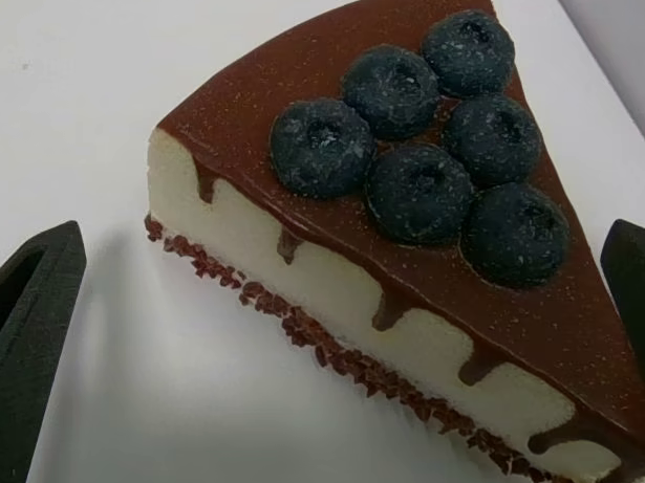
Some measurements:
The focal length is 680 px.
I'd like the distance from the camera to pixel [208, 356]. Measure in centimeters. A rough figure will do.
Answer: 15 cm
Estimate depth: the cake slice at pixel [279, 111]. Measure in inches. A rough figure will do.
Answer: 4 in
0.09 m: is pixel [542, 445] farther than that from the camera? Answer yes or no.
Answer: yes
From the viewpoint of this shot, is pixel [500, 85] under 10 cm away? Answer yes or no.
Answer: no
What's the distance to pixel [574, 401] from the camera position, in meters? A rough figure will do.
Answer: 0.10 m
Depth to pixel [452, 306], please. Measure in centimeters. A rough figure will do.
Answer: 10 cm
